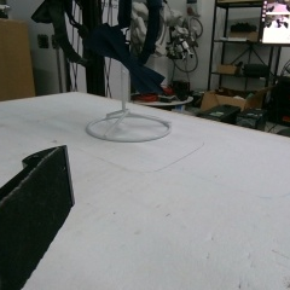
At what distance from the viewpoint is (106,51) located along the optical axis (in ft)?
1.09

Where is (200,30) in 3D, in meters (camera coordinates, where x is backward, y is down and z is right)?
(-3.231, -1.432, 0.693)

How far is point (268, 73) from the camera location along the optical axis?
270.8cm

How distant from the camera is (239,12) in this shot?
2.95 metres

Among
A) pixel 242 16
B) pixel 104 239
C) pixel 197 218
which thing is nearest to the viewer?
pixel 104 239

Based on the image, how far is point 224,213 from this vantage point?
22.3 cm

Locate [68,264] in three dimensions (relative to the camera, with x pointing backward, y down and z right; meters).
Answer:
(-0.176, 0.078, -0.050)

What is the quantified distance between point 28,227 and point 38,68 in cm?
255.8

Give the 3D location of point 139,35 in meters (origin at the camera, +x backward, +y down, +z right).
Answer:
(-2.822, -1.173, -0.052)

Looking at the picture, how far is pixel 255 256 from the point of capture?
0.582 ft

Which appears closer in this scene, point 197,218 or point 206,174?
point 197,218

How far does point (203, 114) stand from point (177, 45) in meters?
1.70

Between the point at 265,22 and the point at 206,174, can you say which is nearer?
the point at 206,174

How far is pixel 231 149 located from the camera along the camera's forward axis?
359mm

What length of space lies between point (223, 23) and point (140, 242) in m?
3.42

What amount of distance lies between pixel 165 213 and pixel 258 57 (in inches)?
125.67

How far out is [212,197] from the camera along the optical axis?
0.25 m

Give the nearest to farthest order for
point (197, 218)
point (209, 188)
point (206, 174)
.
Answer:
point (197, 218)
point (209, 188)
point (206, 174)

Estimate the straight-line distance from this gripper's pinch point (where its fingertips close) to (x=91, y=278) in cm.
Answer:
10.7

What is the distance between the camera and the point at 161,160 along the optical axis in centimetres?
32.5

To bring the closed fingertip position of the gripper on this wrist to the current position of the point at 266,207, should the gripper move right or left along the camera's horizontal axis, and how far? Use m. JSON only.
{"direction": "right", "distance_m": 0.092}

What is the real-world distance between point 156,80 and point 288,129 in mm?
1024

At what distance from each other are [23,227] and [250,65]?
10.369 ft

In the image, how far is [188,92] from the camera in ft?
11.28

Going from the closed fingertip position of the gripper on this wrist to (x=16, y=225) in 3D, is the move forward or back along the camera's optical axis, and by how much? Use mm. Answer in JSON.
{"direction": "back", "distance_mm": 47}

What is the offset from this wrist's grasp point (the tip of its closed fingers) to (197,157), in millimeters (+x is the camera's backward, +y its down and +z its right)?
(-222, 10, 49)

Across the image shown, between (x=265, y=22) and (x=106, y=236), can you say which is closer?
(x=106, y=236)
